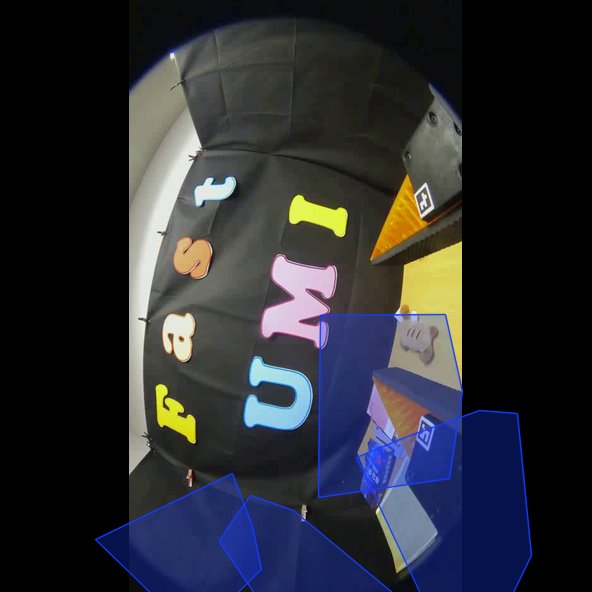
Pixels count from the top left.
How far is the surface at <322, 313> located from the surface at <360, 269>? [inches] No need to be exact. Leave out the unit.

11

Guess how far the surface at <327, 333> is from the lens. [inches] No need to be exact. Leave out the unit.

34

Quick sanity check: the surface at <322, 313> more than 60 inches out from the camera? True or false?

False

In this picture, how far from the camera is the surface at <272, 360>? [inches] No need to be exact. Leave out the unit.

33

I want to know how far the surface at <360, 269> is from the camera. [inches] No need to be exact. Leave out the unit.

35

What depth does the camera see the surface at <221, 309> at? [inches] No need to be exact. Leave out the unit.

34

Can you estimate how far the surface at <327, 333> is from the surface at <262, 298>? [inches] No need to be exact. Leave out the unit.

14

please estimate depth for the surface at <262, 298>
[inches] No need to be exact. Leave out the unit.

34

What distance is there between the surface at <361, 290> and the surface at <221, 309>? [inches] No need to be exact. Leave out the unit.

28

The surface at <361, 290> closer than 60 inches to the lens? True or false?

True

